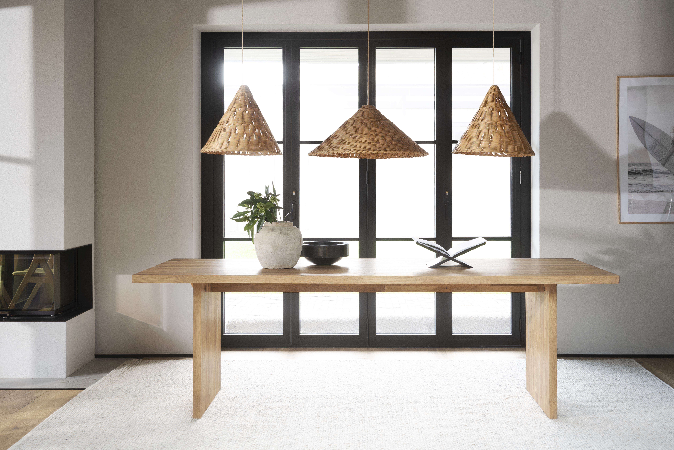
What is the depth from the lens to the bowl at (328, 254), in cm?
463.6
